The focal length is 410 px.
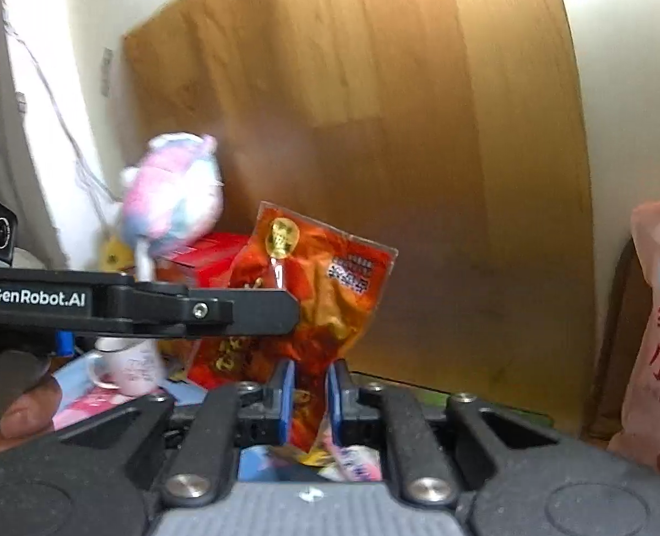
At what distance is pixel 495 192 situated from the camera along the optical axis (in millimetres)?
307

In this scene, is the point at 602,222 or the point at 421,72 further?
the point at 421,72

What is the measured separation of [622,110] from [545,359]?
0.236 meters

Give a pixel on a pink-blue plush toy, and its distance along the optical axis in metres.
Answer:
[173,193], 0.460 metres

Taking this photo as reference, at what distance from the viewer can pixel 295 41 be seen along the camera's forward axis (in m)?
0.377

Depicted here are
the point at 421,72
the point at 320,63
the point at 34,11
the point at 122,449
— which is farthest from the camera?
the point at 34,11

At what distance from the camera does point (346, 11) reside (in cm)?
32.8

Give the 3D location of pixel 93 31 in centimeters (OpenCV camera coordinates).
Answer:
(-46.5, -47.7, 61.7)

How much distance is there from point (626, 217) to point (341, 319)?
264 mm

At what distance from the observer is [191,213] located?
47.8 centimetres

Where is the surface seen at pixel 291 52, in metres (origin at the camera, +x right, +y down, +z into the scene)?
(-0.038, -0.225, 0.385)

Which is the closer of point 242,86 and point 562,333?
point 562,333

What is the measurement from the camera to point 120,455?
0.060 meters

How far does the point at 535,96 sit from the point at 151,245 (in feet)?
1.435

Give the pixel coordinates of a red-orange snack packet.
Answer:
[313,292]

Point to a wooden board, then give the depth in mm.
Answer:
[374,149], 368 mm

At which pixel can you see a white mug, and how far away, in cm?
(129, 367), 53.1 cm

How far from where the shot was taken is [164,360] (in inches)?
24.03

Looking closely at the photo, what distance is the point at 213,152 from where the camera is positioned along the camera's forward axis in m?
0.533

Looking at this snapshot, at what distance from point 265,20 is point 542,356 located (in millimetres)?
449

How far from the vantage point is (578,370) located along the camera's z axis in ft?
1.090
